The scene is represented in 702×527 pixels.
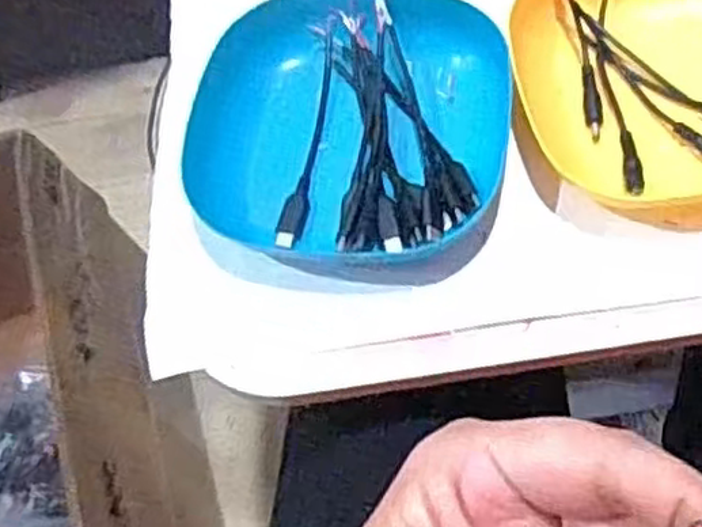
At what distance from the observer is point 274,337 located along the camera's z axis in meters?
0.395

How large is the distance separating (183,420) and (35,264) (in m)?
0.275

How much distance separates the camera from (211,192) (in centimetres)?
40.8

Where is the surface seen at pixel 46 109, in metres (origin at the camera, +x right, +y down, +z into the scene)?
(-0.380, -0.201, 1.239)

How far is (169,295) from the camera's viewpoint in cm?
40.9

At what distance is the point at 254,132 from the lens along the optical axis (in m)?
0.423

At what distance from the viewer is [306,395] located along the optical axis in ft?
1.242

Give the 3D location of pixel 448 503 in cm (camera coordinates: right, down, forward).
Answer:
(2.4, 5.5, 21.2)

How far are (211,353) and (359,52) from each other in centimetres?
15.7

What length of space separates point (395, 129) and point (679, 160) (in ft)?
0.424

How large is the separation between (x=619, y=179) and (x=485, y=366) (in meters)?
0.103

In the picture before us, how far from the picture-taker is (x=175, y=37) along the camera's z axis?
48.4 centimetres

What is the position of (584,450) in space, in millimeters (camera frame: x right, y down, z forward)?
(53, 42, 201)

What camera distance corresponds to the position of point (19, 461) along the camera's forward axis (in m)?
0.788

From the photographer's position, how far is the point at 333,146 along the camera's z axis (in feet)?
1.401

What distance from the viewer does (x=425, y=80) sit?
0.428 metres
